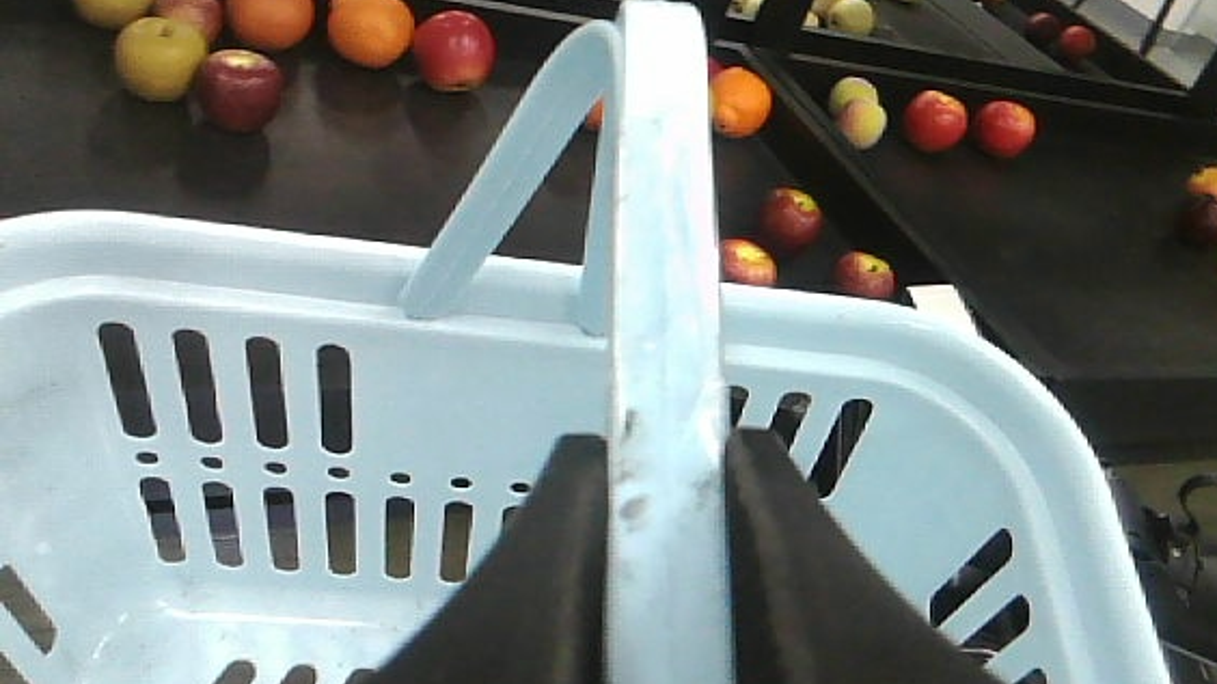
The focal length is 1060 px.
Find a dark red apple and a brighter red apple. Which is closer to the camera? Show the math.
Dark red apple: at (242, 87), depth ≈ 101.5 cm
Brighter red apple: at (454, 48), depth ≈ 122.1 cm
Comparison: 101.5 < 122.1
Closer: dark red apple
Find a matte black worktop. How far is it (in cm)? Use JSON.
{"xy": [389, 160], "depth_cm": 109.6}
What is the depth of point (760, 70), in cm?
149.2
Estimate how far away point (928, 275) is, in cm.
116.9
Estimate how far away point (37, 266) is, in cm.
24.1
